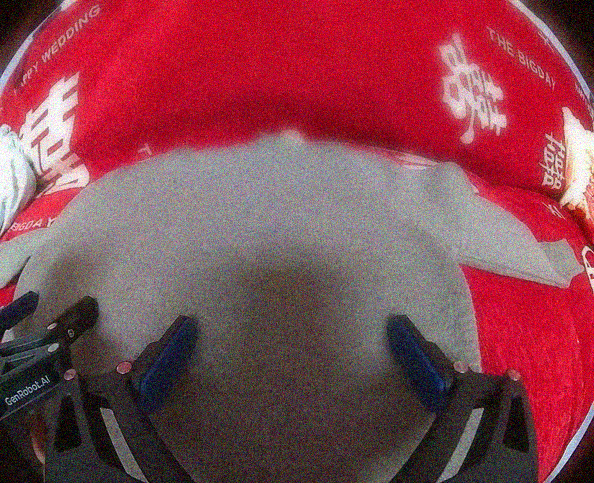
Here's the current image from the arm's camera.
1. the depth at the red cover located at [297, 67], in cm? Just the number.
21.2
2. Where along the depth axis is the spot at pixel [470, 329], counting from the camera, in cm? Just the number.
9.2
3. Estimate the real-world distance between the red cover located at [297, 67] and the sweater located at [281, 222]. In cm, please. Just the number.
21.6
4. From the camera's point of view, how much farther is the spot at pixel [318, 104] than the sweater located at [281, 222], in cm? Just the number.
8.8
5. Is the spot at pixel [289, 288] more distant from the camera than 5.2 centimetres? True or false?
True
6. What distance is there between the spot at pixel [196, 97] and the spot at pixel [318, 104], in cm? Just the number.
16.5
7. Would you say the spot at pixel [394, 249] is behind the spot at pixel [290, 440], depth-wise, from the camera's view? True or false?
True
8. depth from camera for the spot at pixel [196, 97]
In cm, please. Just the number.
23.7
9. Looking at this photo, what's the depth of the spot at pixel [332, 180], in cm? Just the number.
19.9
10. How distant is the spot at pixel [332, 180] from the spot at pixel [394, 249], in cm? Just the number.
9.3
